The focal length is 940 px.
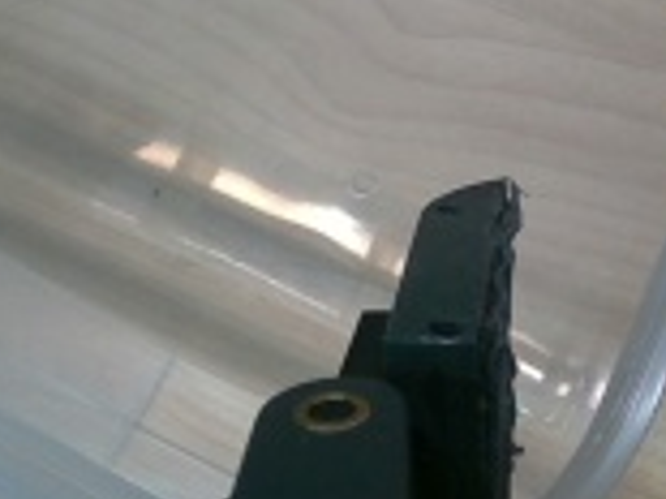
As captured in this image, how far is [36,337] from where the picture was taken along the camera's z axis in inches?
8.75

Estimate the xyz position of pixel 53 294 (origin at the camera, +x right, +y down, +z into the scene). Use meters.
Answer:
(-0.060, 0.010, 0.225)

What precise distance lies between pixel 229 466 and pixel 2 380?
2.18 inches

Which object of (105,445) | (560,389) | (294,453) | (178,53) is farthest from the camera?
(178,53)

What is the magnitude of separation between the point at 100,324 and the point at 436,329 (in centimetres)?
15.2

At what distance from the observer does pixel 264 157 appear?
22.4 cm

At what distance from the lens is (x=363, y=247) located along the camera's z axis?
20.9 centimetres

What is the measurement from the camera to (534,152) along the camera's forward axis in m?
0.207

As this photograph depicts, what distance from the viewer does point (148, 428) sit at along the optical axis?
208 millimetres

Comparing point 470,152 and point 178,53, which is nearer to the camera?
point 470,152

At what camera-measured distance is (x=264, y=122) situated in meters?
0.227

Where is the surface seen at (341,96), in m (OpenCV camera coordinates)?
(0.003, -0.036, 0.224)

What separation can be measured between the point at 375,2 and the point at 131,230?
0.079 meters

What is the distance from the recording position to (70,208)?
0.232m

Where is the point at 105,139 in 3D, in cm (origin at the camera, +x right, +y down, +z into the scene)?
(-5.2, -2.6, 23.6)

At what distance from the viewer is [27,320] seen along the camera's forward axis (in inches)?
8.82

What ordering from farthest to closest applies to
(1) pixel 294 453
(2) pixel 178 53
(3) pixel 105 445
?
(2) pixel 178 53 > (3) pixel 105 445 > (1) pixel 294 453

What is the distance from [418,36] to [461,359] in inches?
6.34

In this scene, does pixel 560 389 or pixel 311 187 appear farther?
pixel 311 187

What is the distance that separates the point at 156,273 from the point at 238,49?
0.192ft

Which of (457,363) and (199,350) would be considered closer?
(457,363)

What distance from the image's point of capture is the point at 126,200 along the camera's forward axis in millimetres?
229

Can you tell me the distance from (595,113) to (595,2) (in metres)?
0.031
